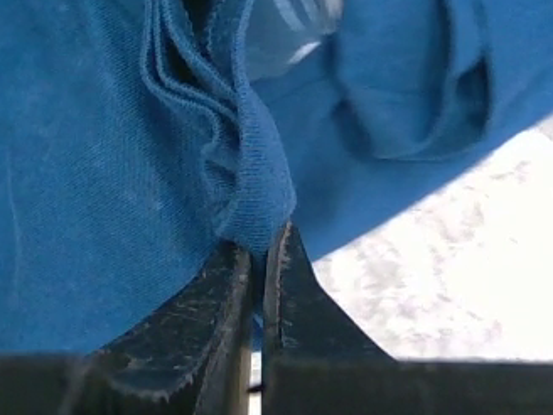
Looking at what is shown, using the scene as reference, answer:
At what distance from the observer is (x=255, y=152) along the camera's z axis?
13.7cm

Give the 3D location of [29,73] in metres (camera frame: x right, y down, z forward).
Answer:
(-0.072, -0.039, 0.191)

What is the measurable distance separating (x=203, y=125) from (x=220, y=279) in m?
0.05

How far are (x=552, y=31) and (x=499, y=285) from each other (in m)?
0.10

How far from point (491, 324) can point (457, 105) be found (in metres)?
0.10

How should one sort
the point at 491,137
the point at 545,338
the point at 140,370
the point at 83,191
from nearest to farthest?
the point at 140,370
the point at 83,191
the point at 491,137
the point at 545,338

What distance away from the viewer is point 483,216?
0.861 feet

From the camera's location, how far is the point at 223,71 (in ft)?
0.47

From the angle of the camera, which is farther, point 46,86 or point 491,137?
point 491,137

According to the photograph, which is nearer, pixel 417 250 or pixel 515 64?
pixel 515 64

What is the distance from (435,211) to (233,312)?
17.4 centimetres

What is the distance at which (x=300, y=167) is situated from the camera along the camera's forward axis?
219mm

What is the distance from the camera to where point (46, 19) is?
188mm

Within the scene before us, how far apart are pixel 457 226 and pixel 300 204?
0.07m

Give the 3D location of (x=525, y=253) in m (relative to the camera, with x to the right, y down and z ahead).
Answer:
(0.102, 0.019, 0.272)

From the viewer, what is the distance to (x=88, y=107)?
0.19m

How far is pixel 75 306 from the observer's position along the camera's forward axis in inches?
7.60

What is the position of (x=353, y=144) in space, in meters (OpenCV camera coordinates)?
(0.026, -0.021, 0.222)

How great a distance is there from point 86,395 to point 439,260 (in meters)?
0.24

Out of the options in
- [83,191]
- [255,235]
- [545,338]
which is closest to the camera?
[255,235]

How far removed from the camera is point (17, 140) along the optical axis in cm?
19.3

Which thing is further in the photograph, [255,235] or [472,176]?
[472,176]

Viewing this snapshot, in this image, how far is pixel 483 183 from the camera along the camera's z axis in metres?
0.26
